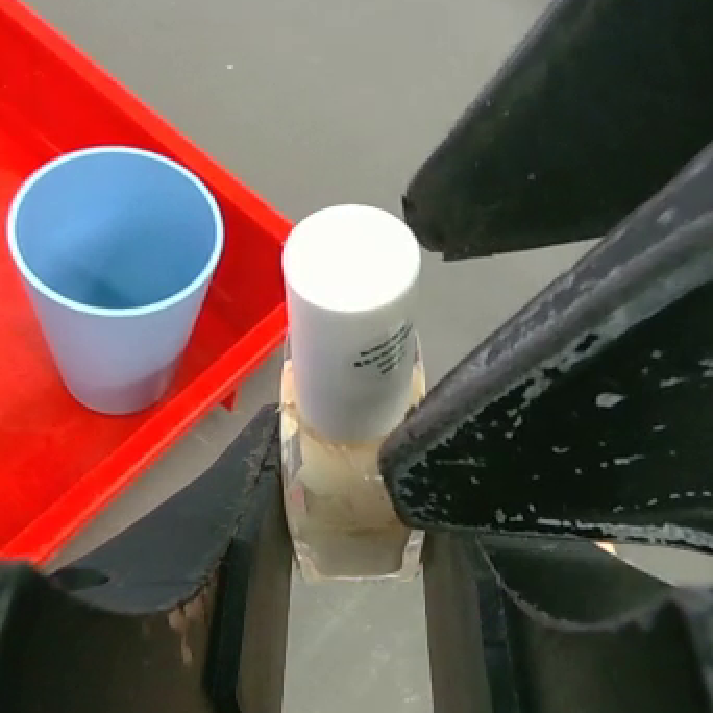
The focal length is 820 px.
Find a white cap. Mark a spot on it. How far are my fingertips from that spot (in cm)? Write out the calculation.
Where the fingertips would meet: pixel (357, 425), depth ≈ 14.9 cm
White cap: pixel (349, 257), depth ≈ 9.0 cm
Ahead = object depth - fingertip depth = 9.0 - 14.9 = -5.9 cm
Right of the fingertips ≈ -0.1 cm
Down from the fingertips ≈ -2.6 cm
Straight-line distance = √(ahead² + right² + down²) = √((-5.9)² + (-0.1)² + (-2.6)²) = 6.4 cm
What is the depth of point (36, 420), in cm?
42.4
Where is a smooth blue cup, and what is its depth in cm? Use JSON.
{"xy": [117, 234], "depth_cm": 40.4}
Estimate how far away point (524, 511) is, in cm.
8.1
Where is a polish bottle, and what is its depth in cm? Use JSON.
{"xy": [353, 372], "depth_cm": 9.6}
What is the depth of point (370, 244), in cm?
9.1
